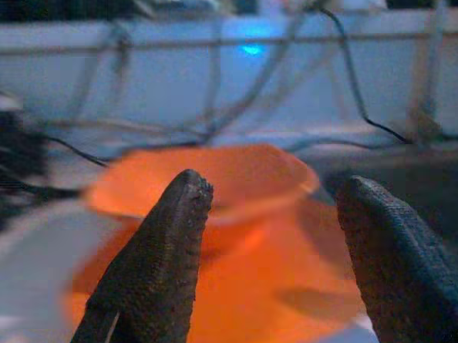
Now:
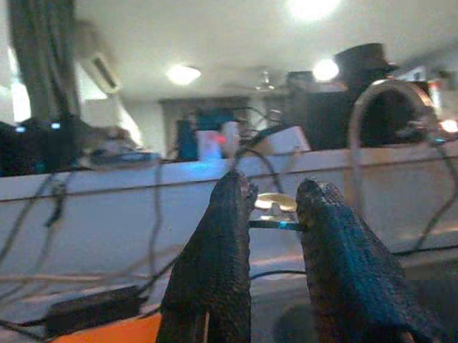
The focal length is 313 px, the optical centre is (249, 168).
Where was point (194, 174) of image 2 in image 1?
[255, 31]
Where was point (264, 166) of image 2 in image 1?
[332, 26]
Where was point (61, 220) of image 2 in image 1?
[126, 71]
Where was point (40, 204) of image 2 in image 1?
[107, 54]
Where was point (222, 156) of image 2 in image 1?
[285, 13]
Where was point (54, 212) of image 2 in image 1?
[119, 62]
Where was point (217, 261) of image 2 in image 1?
on the gripper
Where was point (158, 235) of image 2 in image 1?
[216, 94]
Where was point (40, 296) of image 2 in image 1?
[113, 140]
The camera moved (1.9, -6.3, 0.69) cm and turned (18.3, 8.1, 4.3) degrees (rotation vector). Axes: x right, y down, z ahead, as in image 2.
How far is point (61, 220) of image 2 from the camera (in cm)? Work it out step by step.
Match in image 1: (126, 71)
Lens distortion: small
Without the rotation = (126, 71) rotated by (-18.3, -8.1, -4.3) degrees = (74, 182)
Shift in y = 182 - 220 = -38 px
Pixels from centre = 182 - 168 = 14 px
Depth = (focal length * move down - pixels from centre * move ahead) / shift = (313 * (-6.3) - 14 * 0.69) / (-38) = (-1971.9 - 9.66) / (-38) = -1981.56 / (-38) = 52.1 cm
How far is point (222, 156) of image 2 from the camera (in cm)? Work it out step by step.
Match in image 1: (285, 13)
Lens distortion: small
Without the rotation = (285, 13) rotated by (-18.3, -8.1, -4.3) degrees = (232, 124)
Shift in y = 124 - 156 = -32 px
Pixels from centre = 124 - 168 = -44 px
Depth = (focal length * move down - pixels from centre * move ahead) / shift = (313 * (-6.3) - (-44) * 0.69) / (-32) = (-1971.9 - (-30.36)) / (-32) = -1941.54 / (-32) = 60.7 cm
